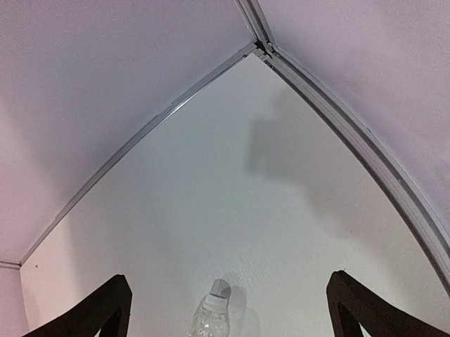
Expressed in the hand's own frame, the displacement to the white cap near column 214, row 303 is 2 centimetres left, 23 centimetres down and 14 centimetres forward.
